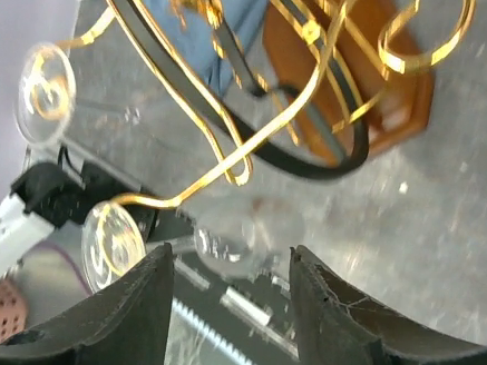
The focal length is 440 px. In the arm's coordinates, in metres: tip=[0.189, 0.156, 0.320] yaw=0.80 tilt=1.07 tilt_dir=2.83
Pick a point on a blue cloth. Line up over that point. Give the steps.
Blue cloth: at (243, 0)
Where the gripper would land: (449, 233)
Offset right in the image ~ -0.206 m
Offset up in the image ~ 0.262 m
Image right, in the arm's axes = (cos(yaw), sin(yaw)) = (cos(0.80), sin(0.80)) = (0.697, 0.717)
Image up, in the arm's axes = (-sin(yaw), cos(yaw)) = (-0.717, 0.697)
Move = offset right * image right + offset up * image up = -0.206 * (0.697, 0.717) + 0.262 * (-0.717, 0.697) = (-0.331, 0.035) m
New position = tip + move = (0.189, 0.156) + (-0.331, 0.035) = (-0.142, 0.191) m
Distance to move = sqrt((-0.331)**2 + 0.035**2) = 0.333 m
Lined up before moving (within 0.02 m)? 0.333 >= 0.02, so no
